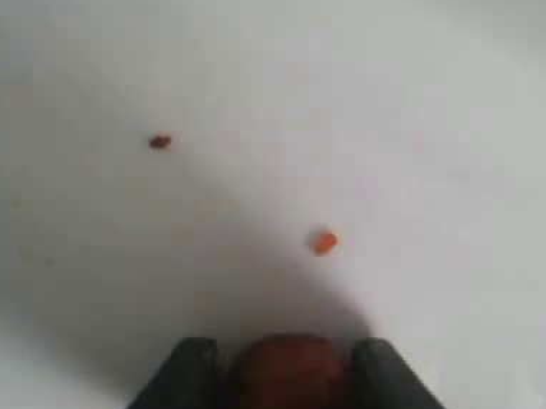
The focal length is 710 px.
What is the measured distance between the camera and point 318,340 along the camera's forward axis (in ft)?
0.386

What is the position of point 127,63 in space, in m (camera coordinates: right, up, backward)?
(-0.024, 0.023, -0.117)

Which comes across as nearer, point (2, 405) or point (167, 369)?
point (167, 369)

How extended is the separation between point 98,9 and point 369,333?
71 millimetres

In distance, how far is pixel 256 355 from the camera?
0.116m

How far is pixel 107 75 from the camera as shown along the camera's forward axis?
0.118m

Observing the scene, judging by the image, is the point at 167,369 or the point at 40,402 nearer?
the point at 167,369

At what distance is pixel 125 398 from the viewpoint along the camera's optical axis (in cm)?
12.8

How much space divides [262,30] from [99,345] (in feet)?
0.203

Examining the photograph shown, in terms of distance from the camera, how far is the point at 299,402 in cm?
10.7

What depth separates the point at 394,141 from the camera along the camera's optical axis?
116 millimetres

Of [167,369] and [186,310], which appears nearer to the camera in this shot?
[167,369]

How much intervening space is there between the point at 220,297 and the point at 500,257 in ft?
0.158

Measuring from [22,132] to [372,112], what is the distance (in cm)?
5.9

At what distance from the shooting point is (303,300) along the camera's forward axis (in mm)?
123

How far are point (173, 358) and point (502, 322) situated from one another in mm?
56

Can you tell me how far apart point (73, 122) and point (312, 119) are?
0.040m

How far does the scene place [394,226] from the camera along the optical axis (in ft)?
0.390

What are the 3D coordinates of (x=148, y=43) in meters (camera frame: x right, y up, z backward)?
(-0.020, 0.026, -0.116)

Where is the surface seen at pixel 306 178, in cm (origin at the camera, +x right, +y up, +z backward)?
(0.6, 0.4, -11.8)

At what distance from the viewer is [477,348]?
12.3cm
